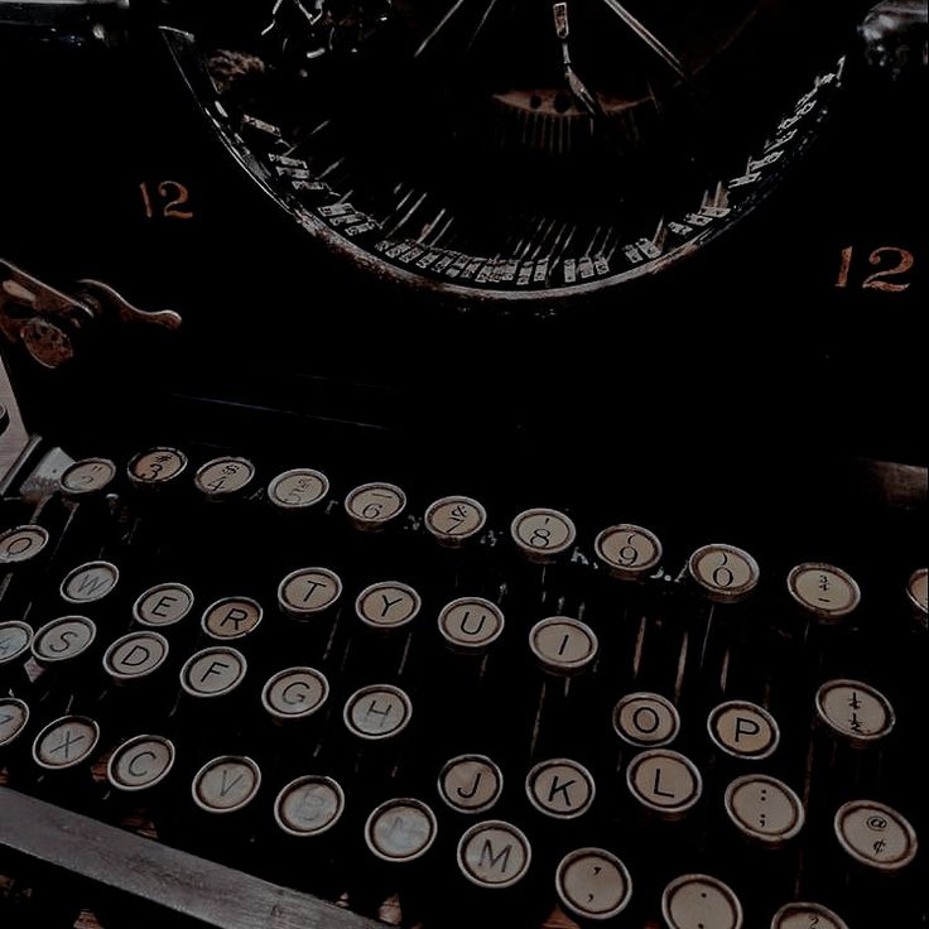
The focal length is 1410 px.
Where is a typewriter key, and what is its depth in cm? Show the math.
Location: (593, 884)
Opposite edges: (558, 865), (627, 903)
Apparent span = √((627 − 558)² + (903 − 865)²) = 79 px
Real span ≈ 1.3 cm
Depth = focal length × real span / apparent span = 1410 × 1.3 / 79 = 23.2 cm
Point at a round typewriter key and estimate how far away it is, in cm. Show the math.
Location: (875, 834)
Opposite edges: (837, 810), (913, 858)
Apparent span = √((913 − 837)² + (858 − 810)²) = 90 px
Real span ≈ 1.5 cm
Depth = focal length × real span / apparent span = 1410 × 1.5 / 90 = 23.5 cm
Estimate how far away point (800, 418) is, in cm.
25.0
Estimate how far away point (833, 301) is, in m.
0.235
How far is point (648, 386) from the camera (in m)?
0.256
